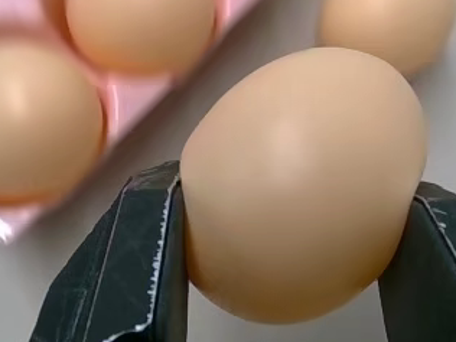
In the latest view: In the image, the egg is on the right.
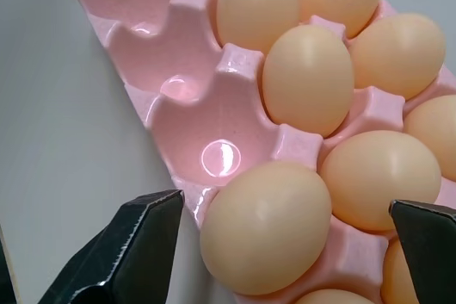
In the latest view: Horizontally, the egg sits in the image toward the right.
